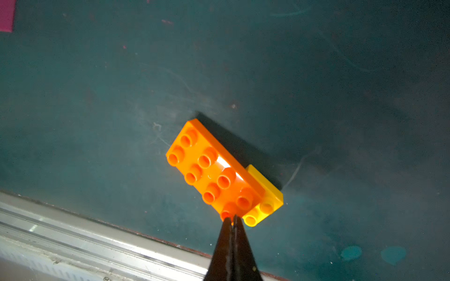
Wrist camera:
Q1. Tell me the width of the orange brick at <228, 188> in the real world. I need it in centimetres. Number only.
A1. 3

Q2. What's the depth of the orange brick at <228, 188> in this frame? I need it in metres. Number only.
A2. 0.09

